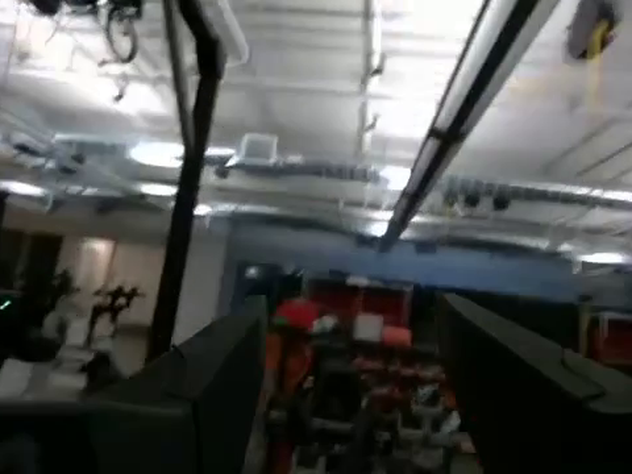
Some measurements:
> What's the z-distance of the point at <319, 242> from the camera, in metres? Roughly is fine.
3.7 m
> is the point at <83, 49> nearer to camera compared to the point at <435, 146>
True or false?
false
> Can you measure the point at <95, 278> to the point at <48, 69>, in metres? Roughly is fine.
1.8 m
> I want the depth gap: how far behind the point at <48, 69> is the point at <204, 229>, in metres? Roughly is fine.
1.5 m
